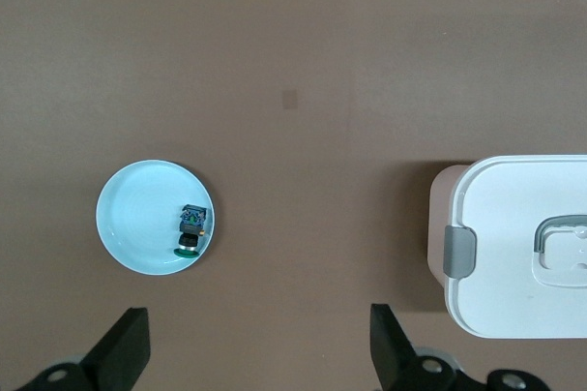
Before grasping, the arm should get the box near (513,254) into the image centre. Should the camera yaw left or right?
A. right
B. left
A. right
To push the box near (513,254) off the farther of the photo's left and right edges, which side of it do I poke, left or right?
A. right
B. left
A. right
